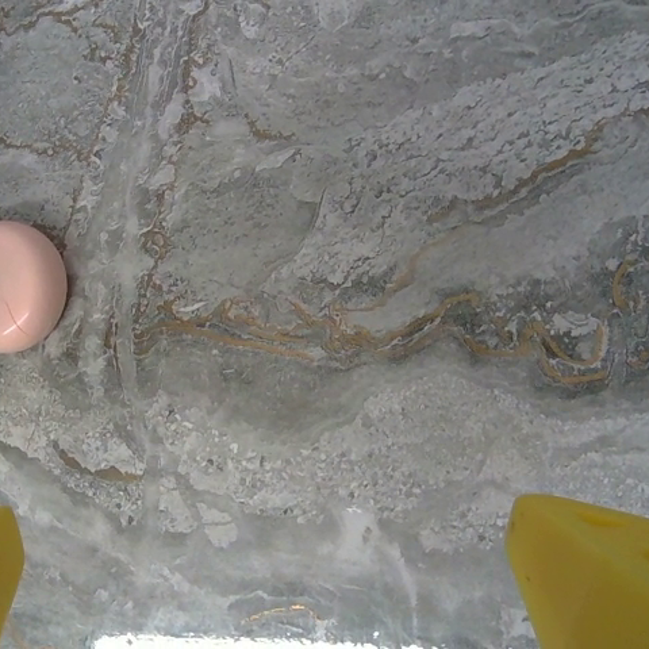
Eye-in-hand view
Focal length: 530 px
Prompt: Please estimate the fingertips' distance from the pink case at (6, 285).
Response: 139 mm

